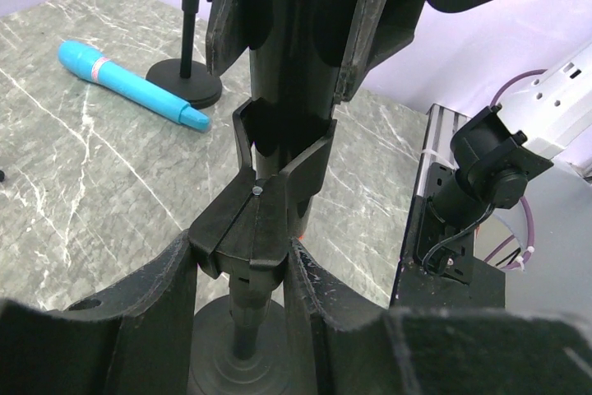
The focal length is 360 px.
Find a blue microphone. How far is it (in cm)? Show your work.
Position in the image: (81, 58)
Opposite edges: (58, 48), (209, 124)
Apparent size = √((209 - 58)² + (124 - 48)²) = 169 px
True size ≈ 23.9 cm
Depth = focal length × true size / apparent size = 360 × 23.9 / 169 = 50.9 cm
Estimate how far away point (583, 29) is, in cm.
51.3
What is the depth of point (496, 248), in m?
0.46
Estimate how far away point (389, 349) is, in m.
0.03
